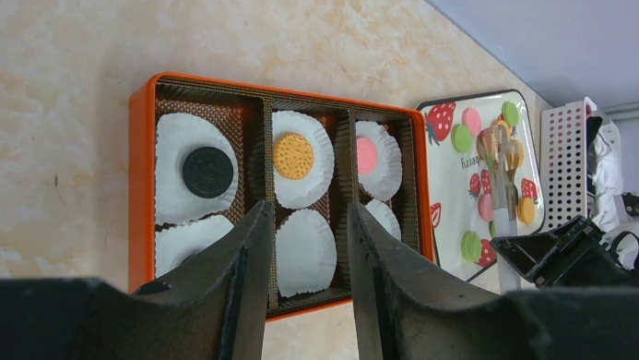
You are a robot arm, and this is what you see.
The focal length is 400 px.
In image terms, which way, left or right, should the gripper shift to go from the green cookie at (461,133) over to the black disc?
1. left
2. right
1

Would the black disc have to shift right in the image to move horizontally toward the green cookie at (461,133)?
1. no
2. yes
2

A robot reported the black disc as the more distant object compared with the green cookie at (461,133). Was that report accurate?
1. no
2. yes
1

